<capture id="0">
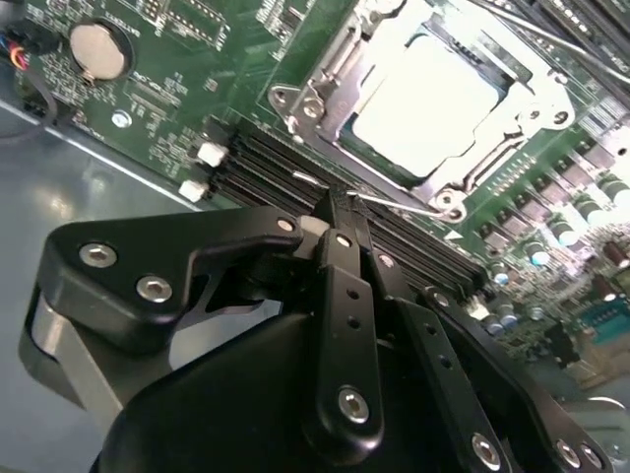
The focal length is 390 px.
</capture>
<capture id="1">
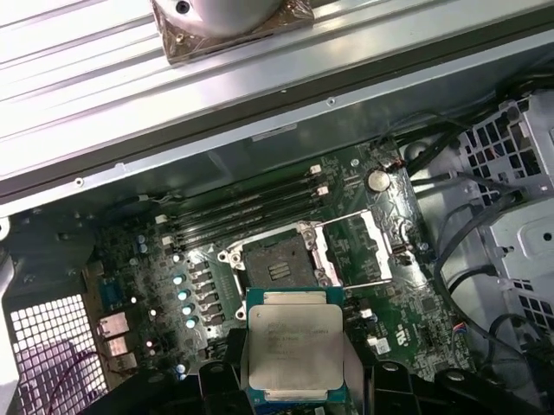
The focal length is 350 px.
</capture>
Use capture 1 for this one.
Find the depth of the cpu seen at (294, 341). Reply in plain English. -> That's 6.1 in.
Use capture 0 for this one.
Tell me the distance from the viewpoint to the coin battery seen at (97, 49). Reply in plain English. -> Somewhere near 5.7 in.
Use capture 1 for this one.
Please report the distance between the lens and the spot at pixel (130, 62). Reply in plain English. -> It's roughly 14.2 in from the lens.
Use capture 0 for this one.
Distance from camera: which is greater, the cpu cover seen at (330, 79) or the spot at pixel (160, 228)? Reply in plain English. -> The cpu cover seen at (330, 79) lies farther out.
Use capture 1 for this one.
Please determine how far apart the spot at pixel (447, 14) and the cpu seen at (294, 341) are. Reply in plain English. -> Straight line: 14.6 in.
